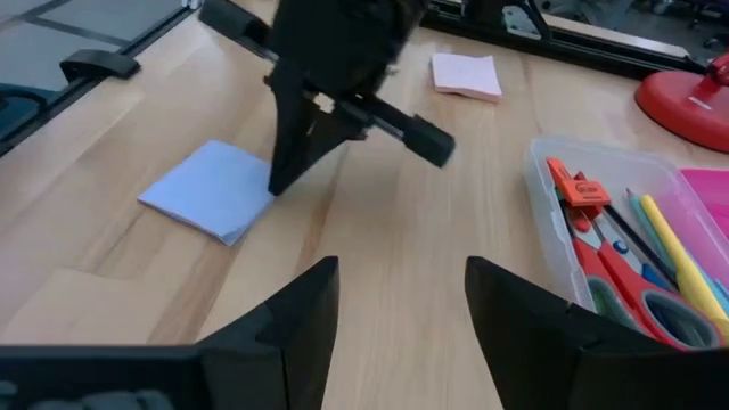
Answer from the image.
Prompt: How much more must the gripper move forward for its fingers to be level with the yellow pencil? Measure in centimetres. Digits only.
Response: 11.7

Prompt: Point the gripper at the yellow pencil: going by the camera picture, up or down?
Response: down

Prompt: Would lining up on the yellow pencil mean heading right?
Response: yep

